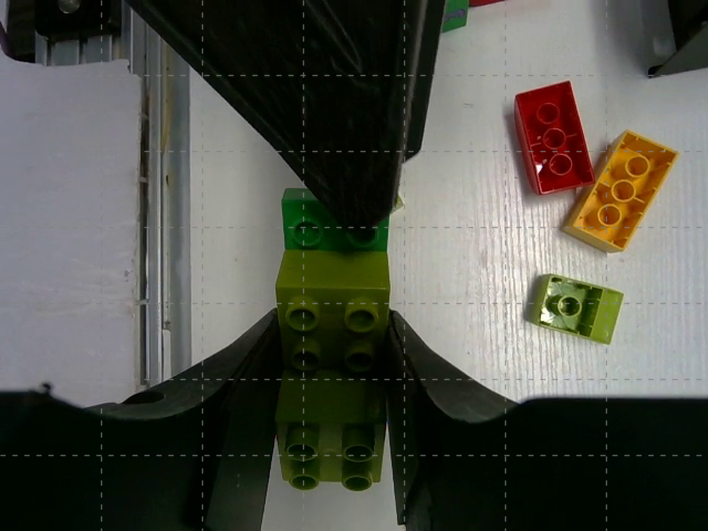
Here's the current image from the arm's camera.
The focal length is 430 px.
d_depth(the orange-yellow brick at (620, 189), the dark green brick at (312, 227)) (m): 0.128
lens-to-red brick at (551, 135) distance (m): 0.261
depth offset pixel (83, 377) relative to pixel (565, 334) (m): 0.055
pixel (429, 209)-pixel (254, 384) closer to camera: pixel (254, 384)
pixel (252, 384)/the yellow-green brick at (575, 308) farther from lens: yellow-green brick at (575, 308)
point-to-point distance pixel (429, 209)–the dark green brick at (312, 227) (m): 0.175
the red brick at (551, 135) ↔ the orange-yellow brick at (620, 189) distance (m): 0.052
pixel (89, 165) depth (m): 0.334
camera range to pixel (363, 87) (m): 0.088
